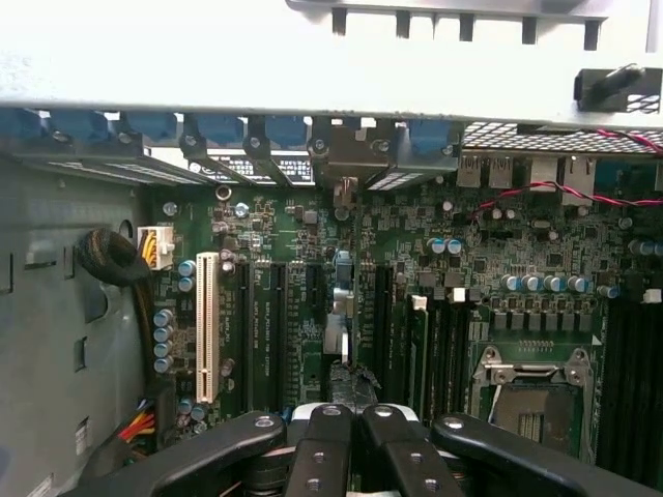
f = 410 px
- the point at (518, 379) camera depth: 10 inches
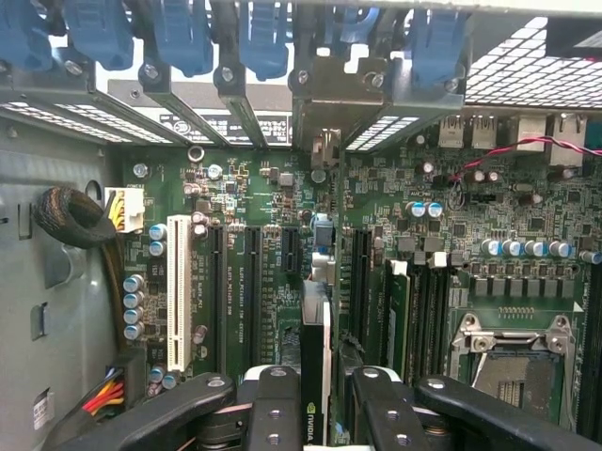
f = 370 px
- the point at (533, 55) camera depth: 5 inches
